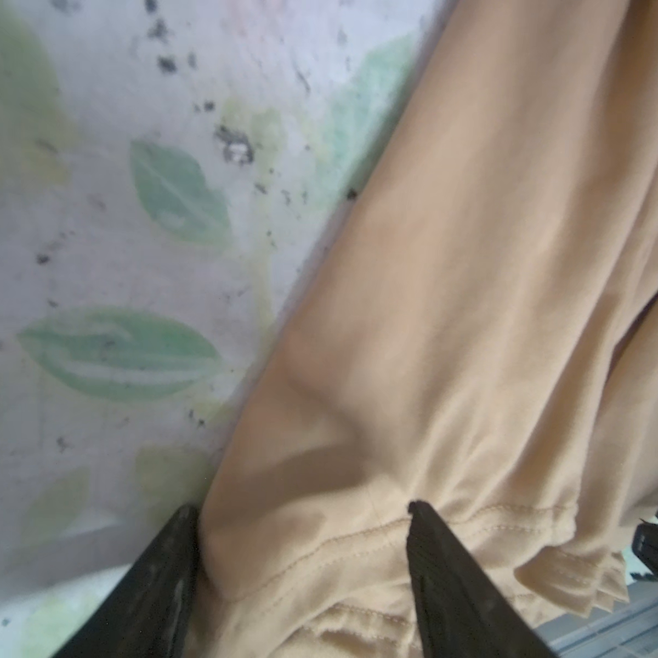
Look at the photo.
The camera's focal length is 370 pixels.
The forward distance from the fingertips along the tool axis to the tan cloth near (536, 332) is 1.1 inches.
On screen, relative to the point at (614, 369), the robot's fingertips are lower.
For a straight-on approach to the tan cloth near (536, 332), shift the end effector 2.5 inches to the right and 1.5 inches up.
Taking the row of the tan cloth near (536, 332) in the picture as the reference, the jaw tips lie below it.
